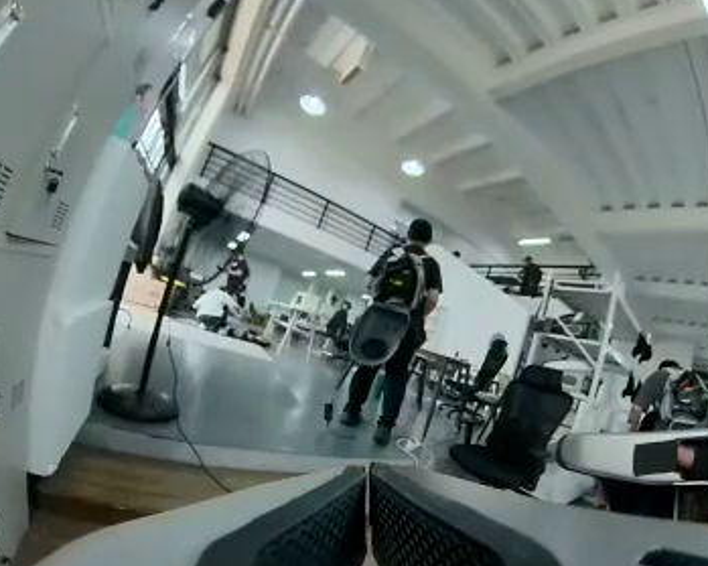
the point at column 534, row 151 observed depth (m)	2.2
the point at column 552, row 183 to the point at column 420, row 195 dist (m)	4.1
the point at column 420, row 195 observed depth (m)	6.4
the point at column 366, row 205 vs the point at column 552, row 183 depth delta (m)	3.8
